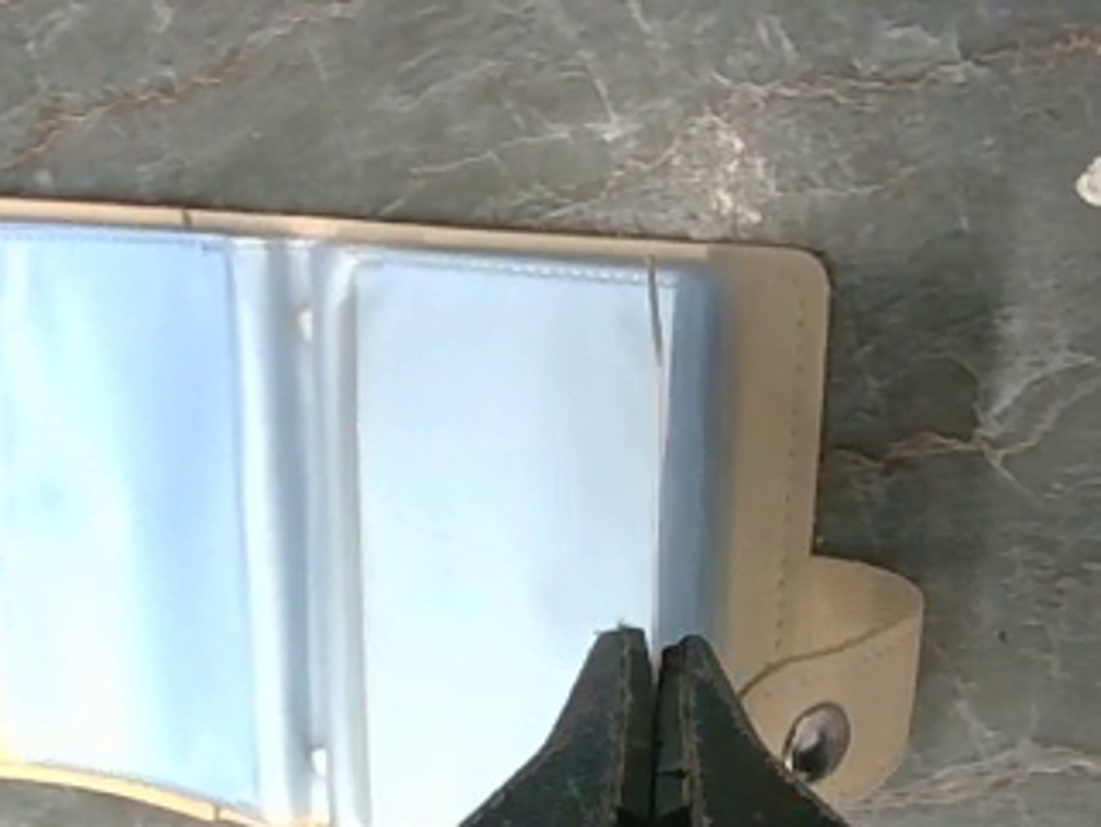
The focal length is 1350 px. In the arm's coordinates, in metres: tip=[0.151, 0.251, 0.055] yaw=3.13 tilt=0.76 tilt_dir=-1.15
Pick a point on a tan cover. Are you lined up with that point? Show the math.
Tan cover: at (821, 633)
Spot straight below the gripper: (769, 575)
Error right in the image ≈ 0.007 m
Error up in the image ≈ -0.008 m
Image right, in the arm's axes = (cos(yaw), sin(yaw)) = (cos(3.13), sin(3.13)) = (-1.000, 0.012)
Image up, in the arm's axes = (-sin(yaw), cos(yaw)) = (-0.012, -1.000)
Move = error right × image right + error up × image up = 0.007 × (-1.000, 0.012) + (-0.008) × (-0.012, -1.000) = (-0.007, 0.008) m
New position = tip + move = (0.151, 0.251) + (-0.007, 0.008) = (0.144, 0.259) m
Length of the move = √((-0.007)² + 0.008²) = 0.011 m
Lined up (within 0.02 m)? 0.011 < 0.02, so yes
